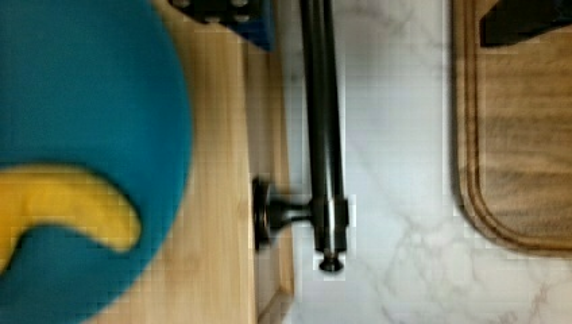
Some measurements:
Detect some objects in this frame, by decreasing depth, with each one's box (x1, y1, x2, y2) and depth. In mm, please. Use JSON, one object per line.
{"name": "brown wooden cutting board", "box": [453, 0, 572, 255], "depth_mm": 313}
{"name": "blue plate", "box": [0, 0, 190, 324], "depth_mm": 240}
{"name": "wooden cabinet", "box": [92, 0, 294, 324], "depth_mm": 234}
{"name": "yellow banana", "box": [0, 165, 140, 273], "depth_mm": 215}

